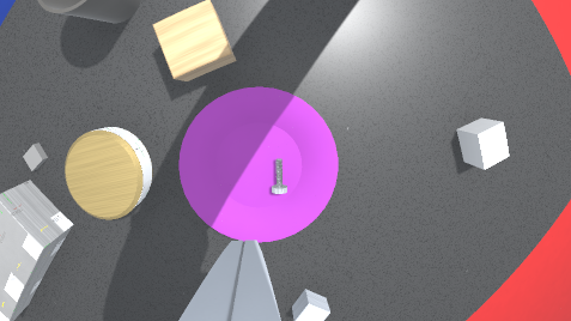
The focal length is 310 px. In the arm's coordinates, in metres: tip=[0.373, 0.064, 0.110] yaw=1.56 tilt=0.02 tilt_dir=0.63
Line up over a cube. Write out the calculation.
Cube: at (194, 42)
Going straight down, the gripper lands at: (252, 169)
Offset right in the image ≈ -0.040 m
Offset up in the image ≈ 0.110 m
Image right, in the arm's axes = (cos(yaw), sin(yaw)) = (cos(1.56), sin(1.56)) = (0.011, 1.000)
Image up, in the arm's axes = (-sin(yaw), cos(yaw)) = (-1.000, 0.011)
Move = offset right × image right + offset up × image up = -0.040 × (0.011, 1.000) + 0.110 × (-1.000, 0.011) = (-0.110, -0.039) m
Target = tip + move = (0.373, 0.064) + (-0.110, -0.039) = (0.263, 0.025) m
Length of the move = √((-0.110)² + (-0.039)²) = 0.117 m
Lined up to begin with (within 0.02 m)? 0.117 ≥ 0.02, so no
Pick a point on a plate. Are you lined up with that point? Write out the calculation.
Plate: at (247, 164)
Going straight down, the gripper lands at: (252, 169)
Offset right in the image ≈ -0.005 m
Offset up in the image ≈ 0.004 m
Image right, in the arm's axes = (cos(yaw), sin(yaw)) = (cos(1.56), sin(1.56)) = (0.011, 1.000)
Image up, in the arm's axes = (-sin(yaw), cos(yaw)) = (-1.000, 0.011)
Move = offset right × image right + offset up × image up = -0.005 × (0.011, 1.000) + 0.004 × (-1.000, 0.011) = (-0.004, -0.005) m
Target = tip + move = (0.373, 0.064) + (-0.004, -0.005) = (0.369, 0.059) m
Length of the move = √((-0.004)² + (-0.005)²) = 0.006 m
Lined up (within 0.02 m)? 0.006 < 0.02, so yes
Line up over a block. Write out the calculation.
Block: at (310, 309)
Going straight down, the gripper lands at: (252, 169)
Offset right in the image ≈ 0.055 m
Offset up in the image ≈ -0.144 m
Image right, in the arm's axes = (cos(yaw), sin(yaw)) = (cos(1.56), sin(1.56)) = (0.011, 1.000)
Image up, in the arm's axes = (-sin(yaw), cos(yaw)) = (-1.000, 0.011)
Move = offset right × image right + offset up × image up = 0.055 × (0.011, 1.000) + (-0.144) × (-1.000, 0.011) = (0.145, 0.053) m
Target = tip + move = (0.373, 0.064) + (0.145, 0.053) = (0.518, 0.117) m
Length of the move = √(0.145² + 0.053²) = 0.154 m
Lined up to begin with (within 0.02 m)? 0.154 ≥ 0.02, so no
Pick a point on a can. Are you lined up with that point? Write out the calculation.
Can: at (108, 173)
Going straight down, the gripper lands at: (252, 169)
Offset right in the image ≈ -0.128 m
Offset up in the image ≈ 0.009 m
Image right, in the arm's axes = (cos(yaw), sin(yaw)) = (cos(1.56), sin(1.56)) = (0.011, 1.000)
Image up, in the arm's axes = (-sin(yaw), cos(yaw)) = (-1.000, 0.011)
Move = offset right × image right + offset up × image up = -0.128 × (0.011, 1.000) + 0.009 × (-1.000, 0.011) = (-0.010, -0.128) m
Target = tip + move = (0.373, 0.064) + (-0.010, -0.128) = (0.363, -0.064) m
Length of the move = √((-0.010)² + (-0.128)²) = 0.128 m
Lined up (within 0.02 m)? 0.128 ≥ 0.02, so no
